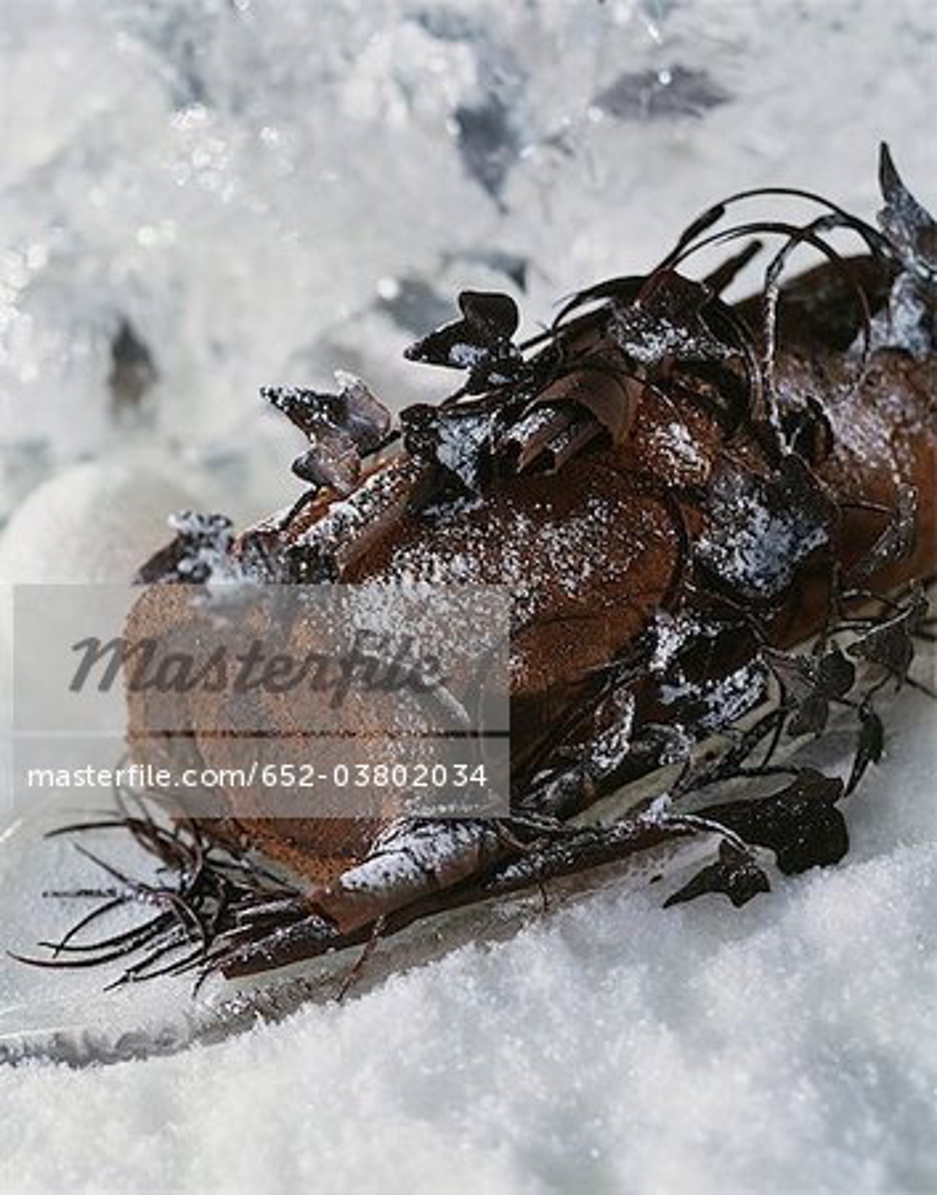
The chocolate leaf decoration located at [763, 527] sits 0.67 metres from the camera.
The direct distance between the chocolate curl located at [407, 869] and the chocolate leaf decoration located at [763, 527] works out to 0.11 metres.
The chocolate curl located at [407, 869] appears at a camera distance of 0.65 metres.
